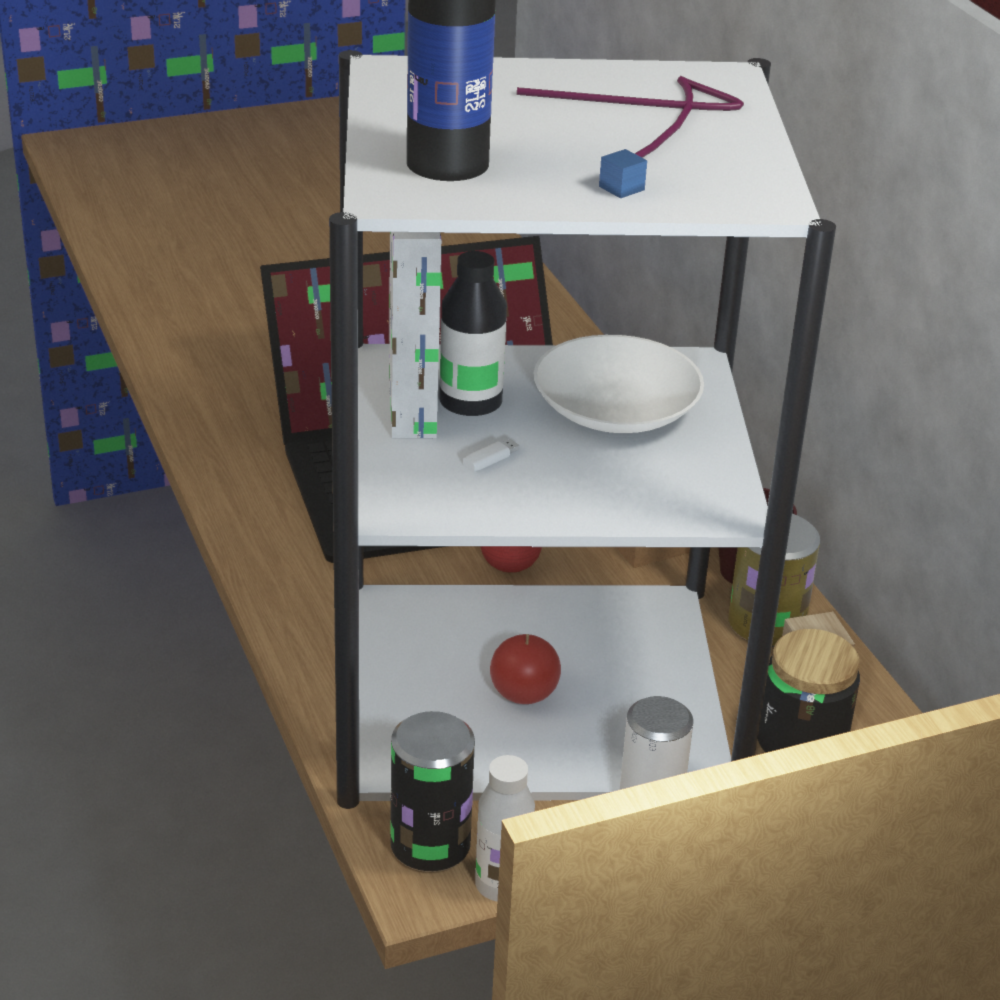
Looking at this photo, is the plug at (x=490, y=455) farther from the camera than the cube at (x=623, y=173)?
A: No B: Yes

B

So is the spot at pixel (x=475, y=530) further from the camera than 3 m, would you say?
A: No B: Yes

A

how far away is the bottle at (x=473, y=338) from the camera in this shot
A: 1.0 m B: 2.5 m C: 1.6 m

C

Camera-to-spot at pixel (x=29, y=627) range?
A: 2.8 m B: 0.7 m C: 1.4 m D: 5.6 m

A

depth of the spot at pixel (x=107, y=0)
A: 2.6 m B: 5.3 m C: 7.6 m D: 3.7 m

A

